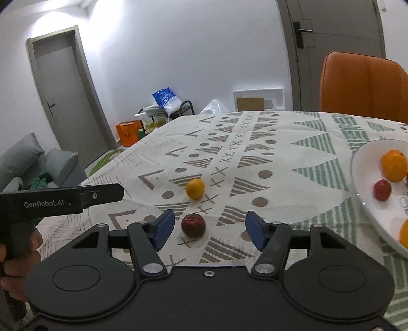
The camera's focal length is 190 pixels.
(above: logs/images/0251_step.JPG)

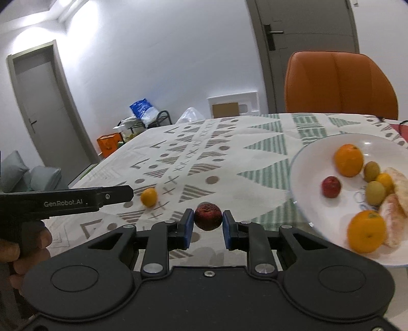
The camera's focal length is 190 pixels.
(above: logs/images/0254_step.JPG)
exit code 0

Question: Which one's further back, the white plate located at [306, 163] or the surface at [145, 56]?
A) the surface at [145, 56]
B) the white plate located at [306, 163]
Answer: A

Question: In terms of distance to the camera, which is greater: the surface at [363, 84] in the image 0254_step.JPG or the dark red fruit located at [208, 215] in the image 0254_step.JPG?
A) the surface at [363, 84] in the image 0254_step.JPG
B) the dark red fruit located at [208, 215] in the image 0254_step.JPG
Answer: A

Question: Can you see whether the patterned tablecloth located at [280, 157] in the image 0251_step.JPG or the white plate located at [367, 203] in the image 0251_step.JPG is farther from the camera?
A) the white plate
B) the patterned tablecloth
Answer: B

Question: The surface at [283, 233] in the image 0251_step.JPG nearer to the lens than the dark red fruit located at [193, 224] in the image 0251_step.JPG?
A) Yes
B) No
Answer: A

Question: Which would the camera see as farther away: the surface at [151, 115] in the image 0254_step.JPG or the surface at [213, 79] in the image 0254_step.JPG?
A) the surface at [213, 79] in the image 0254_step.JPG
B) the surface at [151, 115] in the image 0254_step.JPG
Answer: B

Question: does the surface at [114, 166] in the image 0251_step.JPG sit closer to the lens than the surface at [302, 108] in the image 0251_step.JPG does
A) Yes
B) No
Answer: A

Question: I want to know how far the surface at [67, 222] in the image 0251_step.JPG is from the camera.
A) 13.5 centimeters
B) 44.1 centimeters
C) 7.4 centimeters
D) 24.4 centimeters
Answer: D

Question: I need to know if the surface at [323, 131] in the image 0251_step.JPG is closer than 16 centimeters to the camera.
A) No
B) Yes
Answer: A

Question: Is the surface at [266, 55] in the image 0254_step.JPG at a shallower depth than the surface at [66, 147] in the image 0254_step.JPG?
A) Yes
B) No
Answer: A

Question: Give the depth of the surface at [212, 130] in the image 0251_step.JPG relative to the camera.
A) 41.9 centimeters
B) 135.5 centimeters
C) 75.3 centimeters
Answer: A

